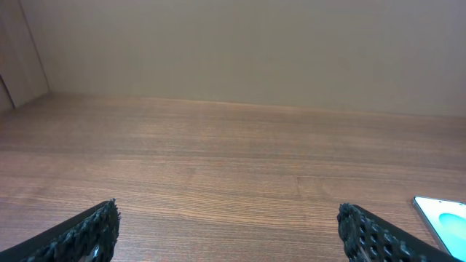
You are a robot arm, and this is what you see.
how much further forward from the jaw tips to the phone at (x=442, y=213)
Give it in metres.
0.166
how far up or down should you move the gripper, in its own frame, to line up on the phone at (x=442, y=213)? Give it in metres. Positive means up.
-0.167
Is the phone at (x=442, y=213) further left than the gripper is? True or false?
False.
